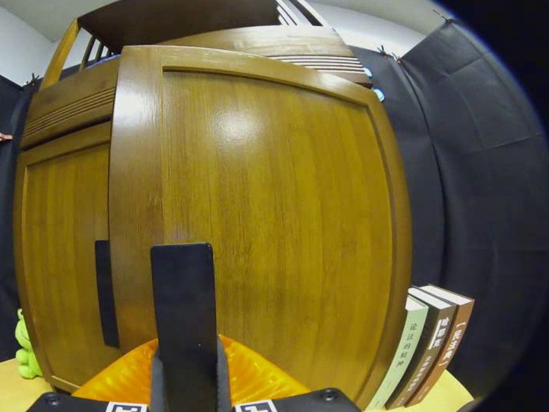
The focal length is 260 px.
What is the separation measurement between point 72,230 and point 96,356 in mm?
205

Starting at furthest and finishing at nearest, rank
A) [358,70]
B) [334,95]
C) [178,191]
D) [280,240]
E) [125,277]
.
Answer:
[358,70] > [334,95] > [280,240] > [178,191] > [125,277]

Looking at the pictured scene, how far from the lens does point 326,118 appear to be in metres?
0.213

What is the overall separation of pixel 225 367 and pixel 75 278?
26.6 cm

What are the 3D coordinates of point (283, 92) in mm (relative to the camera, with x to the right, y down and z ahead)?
(15, -107, 195)

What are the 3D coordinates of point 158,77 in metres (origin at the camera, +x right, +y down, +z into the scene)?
(-0.072, -0.107, 0.144)

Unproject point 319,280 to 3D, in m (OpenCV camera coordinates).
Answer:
(0.038, 0.065, 0.190)

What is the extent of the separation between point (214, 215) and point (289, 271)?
0.072 metres

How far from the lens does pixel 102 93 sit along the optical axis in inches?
10.26

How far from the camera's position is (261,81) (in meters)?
0.187

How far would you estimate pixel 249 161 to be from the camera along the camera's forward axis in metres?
0.172

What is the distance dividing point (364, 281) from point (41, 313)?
432mm

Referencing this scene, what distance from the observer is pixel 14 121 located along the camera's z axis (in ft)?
1.943

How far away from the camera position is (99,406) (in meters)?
0.041

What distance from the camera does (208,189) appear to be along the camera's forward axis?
15.4cm

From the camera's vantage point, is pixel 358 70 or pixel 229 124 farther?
pixel 358 70

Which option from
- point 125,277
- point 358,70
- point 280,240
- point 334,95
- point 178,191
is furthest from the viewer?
point 358,70

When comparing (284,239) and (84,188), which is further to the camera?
(84,188)

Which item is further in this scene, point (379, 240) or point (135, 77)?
point (379, 240)

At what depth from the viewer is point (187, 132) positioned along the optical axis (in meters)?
0.152

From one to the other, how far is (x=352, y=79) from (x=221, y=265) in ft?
0.942

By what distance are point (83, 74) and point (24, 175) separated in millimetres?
215

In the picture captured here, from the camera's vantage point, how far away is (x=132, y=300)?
116 millimetres
